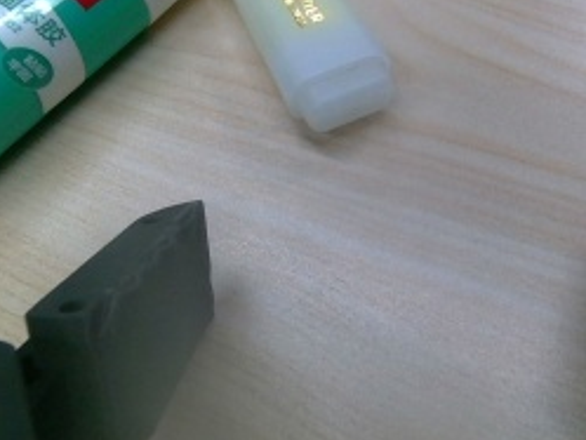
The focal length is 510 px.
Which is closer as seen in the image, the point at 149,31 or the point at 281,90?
the point at 281,90

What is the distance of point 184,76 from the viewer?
5.33 inches

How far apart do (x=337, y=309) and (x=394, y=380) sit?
1.7 cm

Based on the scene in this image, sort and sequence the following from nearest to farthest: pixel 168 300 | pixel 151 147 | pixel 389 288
1. pixel 168 300
2. pixel 389 288
3. pixel 151 147

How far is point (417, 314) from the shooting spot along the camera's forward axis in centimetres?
10.0

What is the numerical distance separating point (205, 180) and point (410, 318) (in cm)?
5.6

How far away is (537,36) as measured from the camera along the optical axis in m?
0.127

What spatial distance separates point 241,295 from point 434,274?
0.130 feet

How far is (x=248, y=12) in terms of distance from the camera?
0.128 metres

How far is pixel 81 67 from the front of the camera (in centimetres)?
12.5

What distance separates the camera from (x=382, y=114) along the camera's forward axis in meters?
0.122

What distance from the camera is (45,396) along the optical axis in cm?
6.5

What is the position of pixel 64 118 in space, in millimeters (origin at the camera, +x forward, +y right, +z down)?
(134, -55, -25)

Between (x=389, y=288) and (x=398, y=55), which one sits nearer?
(x=389, y=288)

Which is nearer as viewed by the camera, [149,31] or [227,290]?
[227,290]

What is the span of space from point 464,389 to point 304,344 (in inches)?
1.24

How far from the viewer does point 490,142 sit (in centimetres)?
11.5

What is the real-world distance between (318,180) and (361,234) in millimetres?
17

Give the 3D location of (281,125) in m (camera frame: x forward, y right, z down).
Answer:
(0.125, -0.003, -0.023)

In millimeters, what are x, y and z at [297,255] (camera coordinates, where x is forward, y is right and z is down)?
(109, 1, 7)

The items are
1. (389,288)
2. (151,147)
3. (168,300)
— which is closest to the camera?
(168,300)

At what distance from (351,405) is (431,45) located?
9.1 cm

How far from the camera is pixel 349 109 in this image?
0.112 meters
